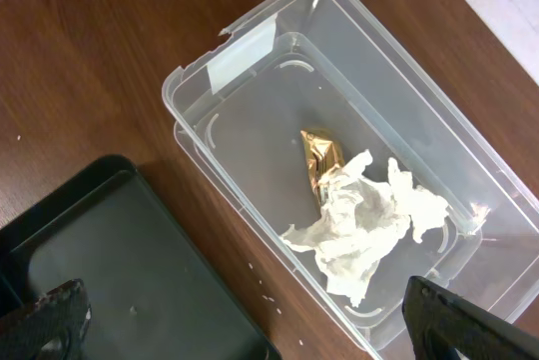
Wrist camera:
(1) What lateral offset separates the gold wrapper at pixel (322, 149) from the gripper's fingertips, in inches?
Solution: Roughly 3.0 in right for the gold wrapper at pixel (322, 149).
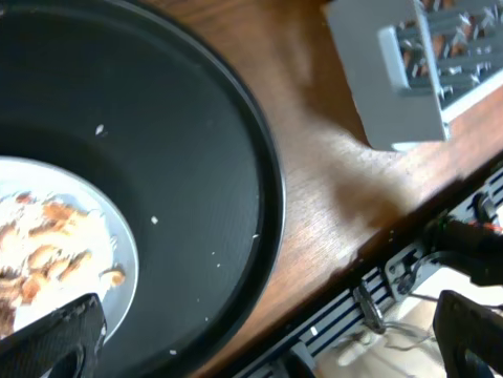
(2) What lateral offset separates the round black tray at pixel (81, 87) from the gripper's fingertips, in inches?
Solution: Roughly 5.8 in left for the round black tray at pixel (81, 87).
